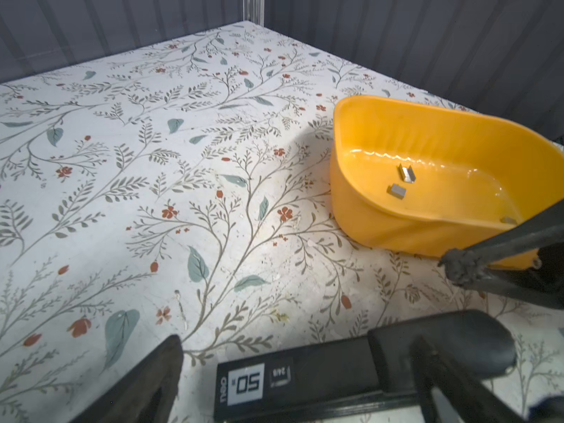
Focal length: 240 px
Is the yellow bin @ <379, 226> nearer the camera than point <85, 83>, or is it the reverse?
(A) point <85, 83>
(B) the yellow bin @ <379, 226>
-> B
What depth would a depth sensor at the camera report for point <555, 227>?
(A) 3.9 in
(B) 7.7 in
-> A
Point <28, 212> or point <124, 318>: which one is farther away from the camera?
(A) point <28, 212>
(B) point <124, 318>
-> A
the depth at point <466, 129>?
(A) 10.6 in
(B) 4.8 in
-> A
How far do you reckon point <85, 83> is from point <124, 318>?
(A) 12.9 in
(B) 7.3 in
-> A
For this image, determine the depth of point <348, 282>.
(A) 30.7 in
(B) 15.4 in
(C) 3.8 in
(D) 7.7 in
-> D
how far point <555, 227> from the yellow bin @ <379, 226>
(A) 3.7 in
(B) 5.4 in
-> A
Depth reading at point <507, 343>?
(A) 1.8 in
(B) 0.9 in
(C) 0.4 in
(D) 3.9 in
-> D
